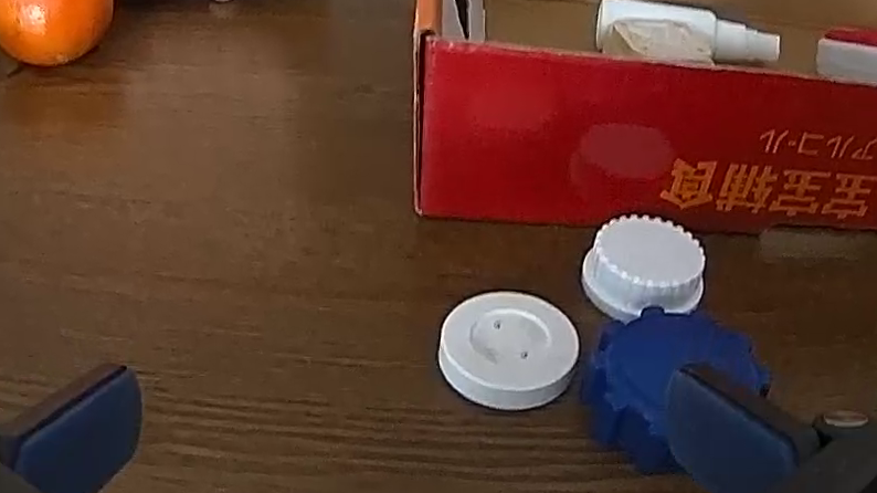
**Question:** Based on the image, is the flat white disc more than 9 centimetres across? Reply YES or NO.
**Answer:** NO

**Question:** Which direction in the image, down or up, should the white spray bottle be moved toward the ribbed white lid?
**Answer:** down

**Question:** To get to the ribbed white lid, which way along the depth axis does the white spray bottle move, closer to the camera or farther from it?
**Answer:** closer

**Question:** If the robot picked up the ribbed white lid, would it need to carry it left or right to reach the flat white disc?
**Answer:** left

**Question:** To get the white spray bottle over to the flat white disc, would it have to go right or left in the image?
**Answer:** left

